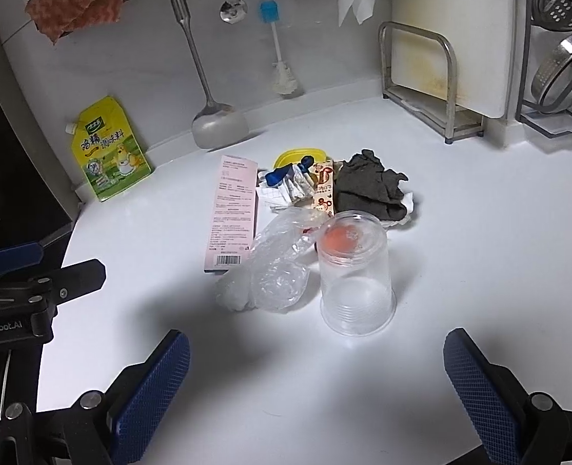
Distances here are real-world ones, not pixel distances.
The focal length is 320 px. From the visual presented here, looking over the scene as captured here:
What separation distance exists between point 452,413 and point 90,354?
37.9 centimetres

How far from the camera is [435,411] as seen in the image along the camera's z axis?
19.2 cm

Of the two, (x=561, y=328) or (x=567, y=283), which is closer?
(x=561, y=328)

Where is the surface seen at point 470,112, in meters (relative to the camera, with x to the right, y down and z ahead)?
(0.294, -0.203, 0.425)

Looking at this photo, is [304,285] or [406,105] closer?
[304,285]

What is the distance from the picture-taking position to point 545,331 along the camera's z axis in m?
0.202

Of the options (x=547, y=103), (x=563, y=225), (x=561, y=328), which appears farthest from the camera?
(x=547, y=103)

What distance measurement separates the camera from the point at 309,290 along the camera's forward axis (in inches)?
11.85

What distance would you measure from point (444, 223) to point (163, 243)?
1.164 feet

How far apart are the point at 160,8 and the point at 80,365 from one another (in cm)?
53.4

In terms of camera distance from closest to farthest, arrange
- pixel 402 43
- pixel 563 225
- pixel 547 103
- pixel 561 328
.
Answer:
pixel 561 328, pixel 563 225, pixel 547 103, pixel 402 43

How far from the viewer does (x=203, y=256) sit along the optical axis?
369mm

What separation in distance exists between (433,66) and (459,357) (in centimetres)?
45.6

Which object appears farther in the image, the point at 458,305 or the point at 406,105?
the point at 406,105

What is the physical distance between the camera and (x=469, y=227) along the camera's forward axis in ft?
1.010

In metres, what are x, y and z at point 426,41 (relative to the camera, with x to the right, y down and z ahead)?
(0.203, -0.296, 0.380)

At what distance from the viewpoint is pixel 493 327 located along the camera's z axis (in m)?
0.224

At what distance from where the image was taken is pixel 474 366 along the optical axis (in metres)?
0.077

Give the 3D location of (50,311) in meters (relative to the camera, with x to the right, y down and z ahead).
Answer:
(-0.114, 0.035, 0.116)

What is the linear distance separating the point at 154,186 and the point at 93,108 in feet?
0.650

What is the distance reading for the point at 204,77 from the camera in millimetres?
437

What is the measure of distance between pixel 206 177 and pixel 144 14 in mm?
316

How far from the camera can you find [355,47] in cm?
51.7
